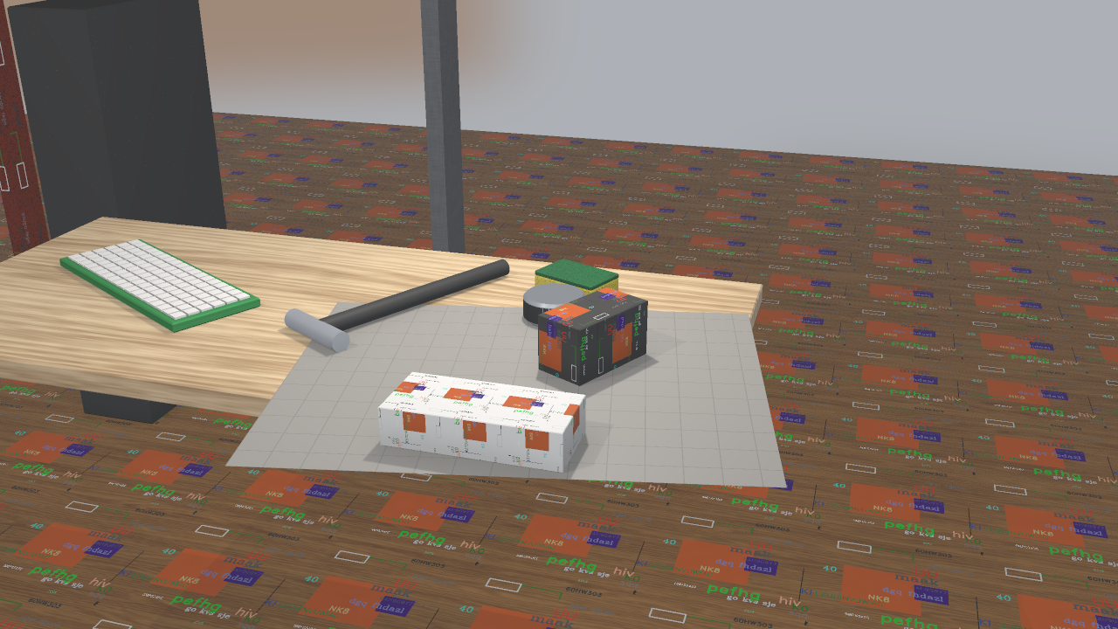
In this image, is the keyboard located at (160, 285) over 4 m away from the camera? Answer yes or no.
No
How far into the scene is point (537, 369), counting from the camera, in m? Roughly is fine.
Around 1.3 m
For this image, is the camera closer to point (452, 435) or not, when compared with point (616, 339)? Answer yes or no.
Yes
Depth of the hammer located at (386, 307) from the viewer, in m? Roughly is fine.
Around 1.5 m
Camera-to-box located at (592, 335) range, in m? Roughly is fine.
Around 1.3 m
